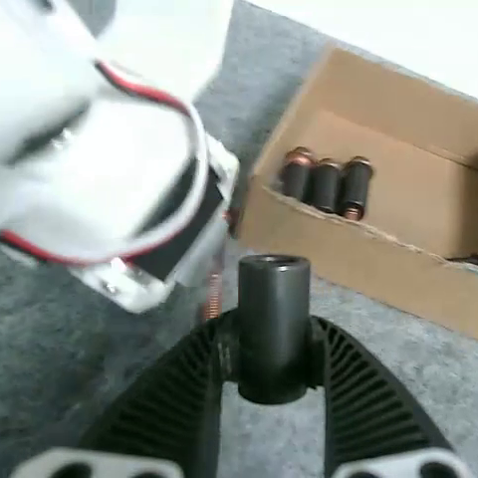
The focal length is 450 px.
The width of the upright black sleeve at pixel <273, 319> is 1.9 cm.
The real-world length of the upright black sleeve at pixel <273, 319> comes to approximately 3.7 cm.
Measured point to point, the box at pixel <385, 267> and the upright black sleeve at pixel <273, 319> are 12.5 cm apart.
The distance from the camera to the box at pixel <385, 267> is 22.2 cm.
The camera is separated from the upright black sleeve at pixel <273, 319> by 10.7 cm.
